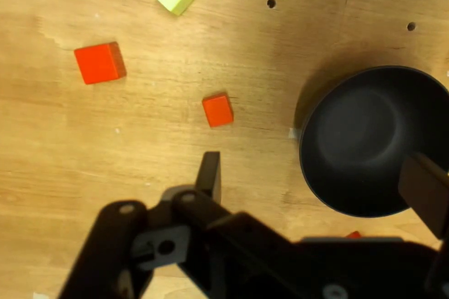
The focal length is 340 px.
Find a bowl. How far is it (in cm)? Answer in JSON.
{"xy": [371, 135], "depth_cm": 41.3}
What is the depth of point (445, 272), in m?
0.073
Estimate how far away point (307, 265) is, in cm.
7.5
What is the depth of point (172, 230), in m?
0.111
